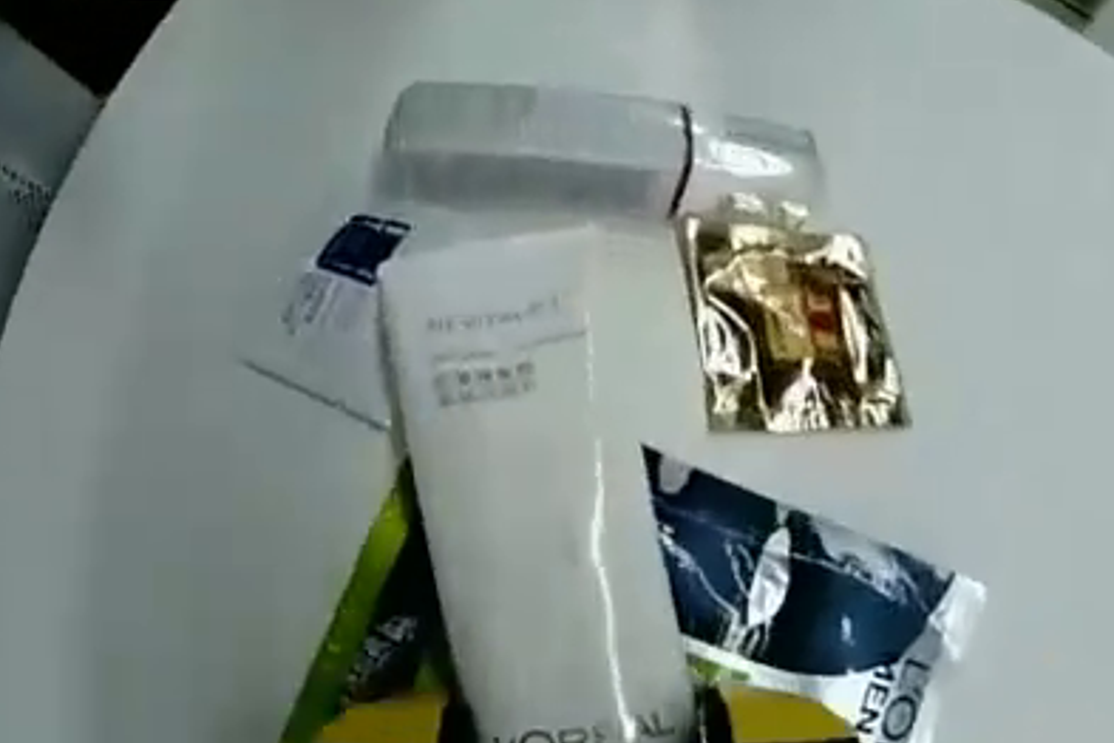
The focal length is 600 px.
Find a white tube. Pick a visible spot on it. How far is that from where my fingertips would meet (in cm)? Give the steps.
Where the fingertips would meet: pixel (639, 673), depth ≈ 12.8 cm
White tube: pixel (534, 503), depth ≈ 11.9 cm
Ahead = object depth − fingertip depth = 11.9 − 12.8 = -0.9 cm
Right of the fingertips ≈ -2.2 cm
Down from the fingertips ≈ -4.1 cm
Straight-line distance = √(ahead² + right² + down²) = √((-0.9)² + (-2.2)² + (-4.1)²) = 4.7 cm
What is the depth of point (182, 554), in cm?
12.9
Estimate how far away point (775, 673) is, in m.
0.13
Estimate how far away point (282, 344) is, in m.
0.15
